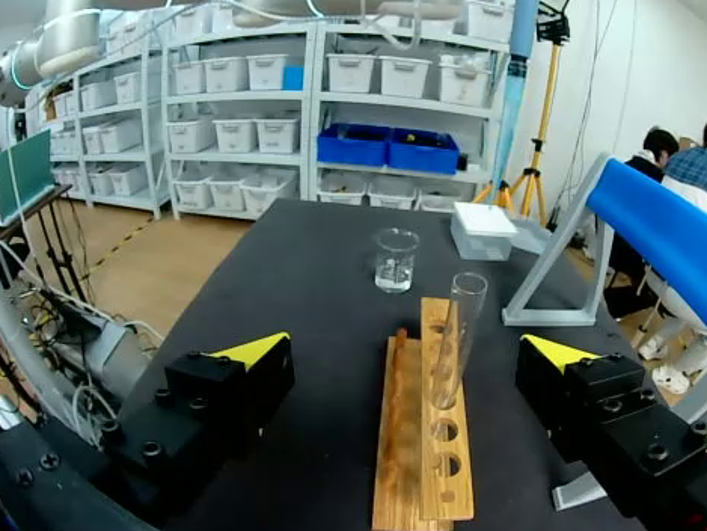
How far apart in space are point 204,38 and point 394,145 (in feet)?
4.953

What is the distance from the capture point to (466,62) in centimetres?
136.4

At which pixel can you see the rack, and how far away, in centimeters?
(424, 448), 20.2 centimeters

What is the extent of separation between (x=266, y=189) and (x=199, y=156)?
0.599 m

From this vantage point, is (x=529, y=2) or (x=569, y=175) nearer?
(x=529, y=2)

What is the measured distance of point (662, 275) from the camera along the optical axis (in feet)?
0.570

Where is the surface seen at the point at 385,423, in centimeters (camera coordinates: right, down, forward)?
(2.6, 16.1, 29.6)

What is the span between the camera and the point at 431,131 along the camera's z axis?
217.5 centimetres

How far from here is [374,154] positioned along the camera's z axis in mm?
1751

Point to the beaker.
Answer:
[395,258]

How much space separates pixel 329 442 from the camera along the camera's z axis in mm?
287

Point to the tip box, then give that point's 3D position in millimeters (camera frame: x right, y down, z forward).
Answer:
(487, 230), at (244, -62, 542)

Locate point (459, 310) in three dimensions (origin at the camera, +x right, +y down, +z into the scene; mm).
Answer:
(61, 27, 178)

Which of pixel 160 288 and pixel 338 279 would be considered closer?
pixel 338 279

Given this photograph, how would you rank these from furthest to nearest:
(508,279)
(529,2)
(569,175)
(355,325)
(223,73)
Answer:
(569,175) > (223,73) > (508,279) > (355,325) > (529,2)

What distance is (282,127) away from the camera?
1870 millimetres

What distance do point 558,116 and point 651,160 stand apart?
45.42 inches

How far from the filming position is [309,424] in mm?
305

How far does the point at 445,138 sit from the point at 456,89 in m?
0.561

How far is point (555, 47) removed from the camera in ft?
4.316
